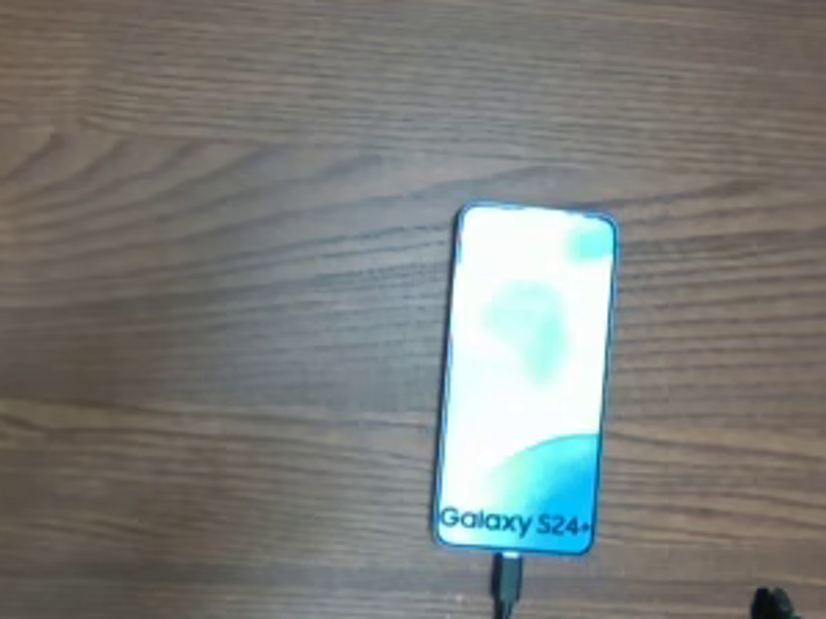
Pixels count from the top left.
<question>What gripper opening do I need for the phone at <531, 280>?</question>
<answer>0.075 metres.</answer>
